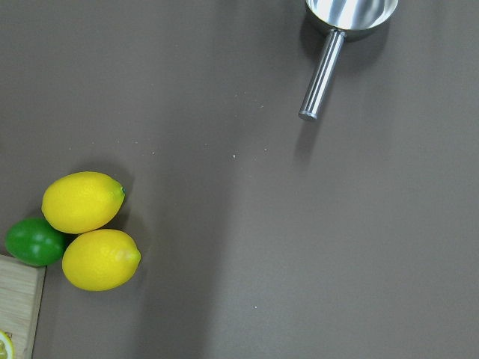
Prompt: Set the gripper width for the green lime at 34,241: how wide is it in centimeters?
Response: The green lime at 34,241: about 6.3 cm.

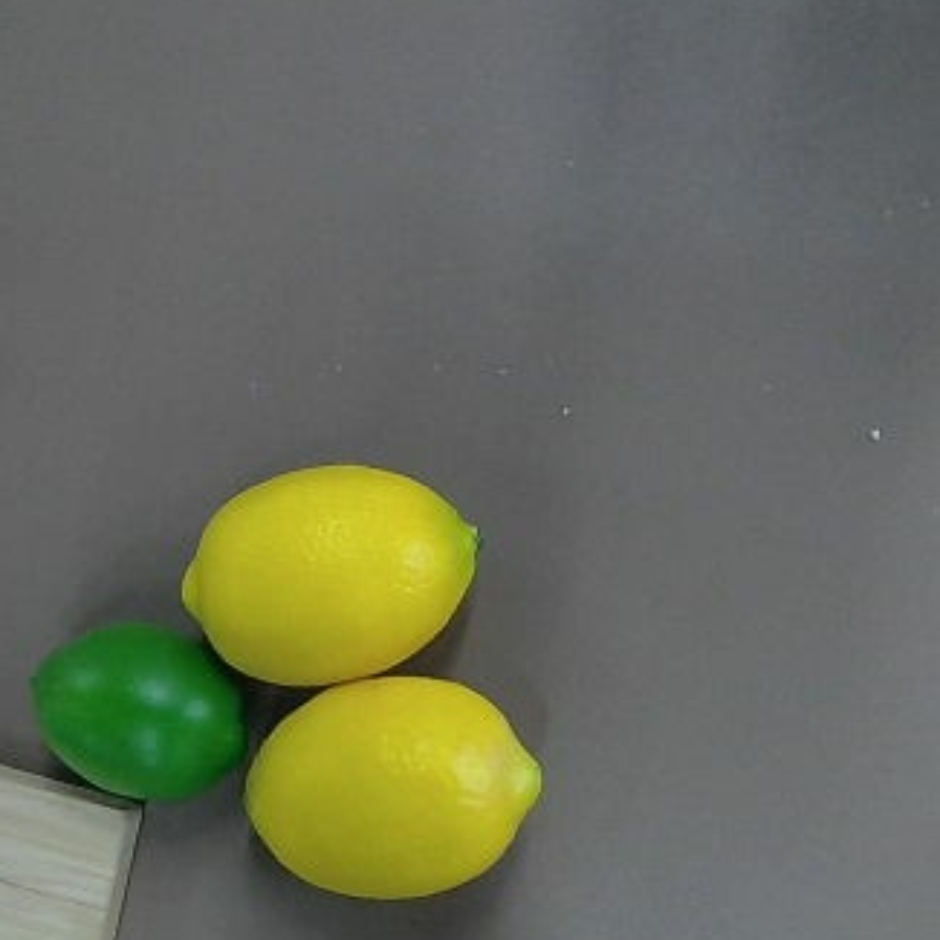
Prompt: Set the gripper width for the lime at 134,710: how wide is it in centimeters?
Response: The lime at 134,710: about 6.5 cm.

